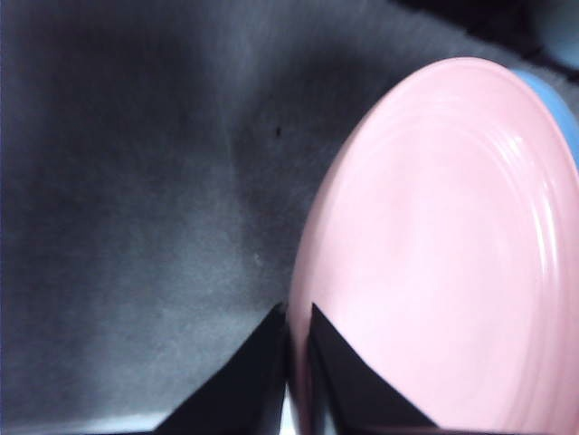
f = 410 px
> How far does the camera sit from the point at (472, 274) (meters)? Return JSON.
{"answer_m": 0.210}
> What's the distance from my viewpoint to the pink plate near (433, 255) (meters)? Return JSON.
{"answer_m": 0.195}
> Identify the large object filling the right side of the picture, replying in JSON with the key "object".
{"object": "pink plate"}
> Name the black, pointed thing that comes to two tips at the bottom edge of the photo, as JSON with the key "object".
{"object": "gripper fingers"}
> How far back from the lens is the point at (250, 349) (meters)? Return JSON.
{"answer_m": 0.094}
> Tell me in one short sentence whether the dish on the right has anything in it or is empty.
The dish is empty.
